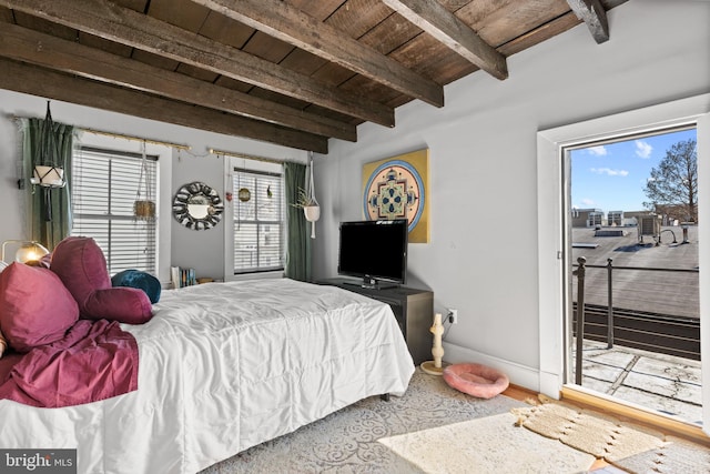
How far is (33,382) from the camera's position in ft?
3.78

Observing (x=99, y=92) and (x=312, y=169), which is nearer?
(x=99, y=92)

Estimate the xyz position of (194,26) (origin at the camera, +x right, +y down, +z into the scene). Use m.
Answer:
(-1.04, -1.37, 2.17)

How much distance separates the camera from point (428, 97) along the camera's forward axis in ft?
9.69

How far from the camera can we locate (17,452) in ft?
3.71

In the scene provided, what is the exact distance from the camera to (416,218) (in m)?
3.36

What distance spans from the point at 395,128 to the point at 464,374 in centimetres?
251

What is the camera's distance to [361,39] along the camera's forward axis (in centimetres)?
237

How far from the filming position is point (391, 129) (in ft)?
12.1

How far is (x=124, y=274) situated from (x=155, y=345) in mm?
831

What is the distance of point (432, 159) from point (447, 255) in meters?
0.94

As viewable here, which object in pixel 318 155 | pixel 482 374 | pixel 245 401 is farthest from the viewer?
pixel 318 155

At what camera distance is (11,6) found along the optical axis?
1687 millimetres

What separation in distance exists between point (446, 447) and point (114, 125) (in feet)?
12.8

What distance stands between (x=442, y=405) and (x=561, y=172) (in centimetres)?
184

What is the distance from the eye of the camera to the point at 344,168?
430 cm

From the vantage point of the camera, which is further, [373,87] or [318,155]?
[318,155]

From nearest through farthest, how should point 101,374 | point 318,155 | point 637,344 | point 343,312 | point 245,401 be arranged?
point 101,374, point 245,401, point 343,312, point 637,344, point 318,155

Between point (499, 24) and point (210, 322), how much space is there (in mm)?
2561

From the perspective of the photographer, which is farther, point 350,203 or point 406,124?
point 350,203

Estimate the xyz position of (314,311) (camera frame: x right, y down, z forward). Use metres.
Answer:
(-0.24, 0.44, 1.99)

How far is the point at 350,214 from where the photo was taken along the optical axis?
13.8 ft

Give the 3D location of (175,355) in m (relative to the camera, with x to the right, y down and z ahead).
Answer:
(-0.78, 0.52, 1.45)
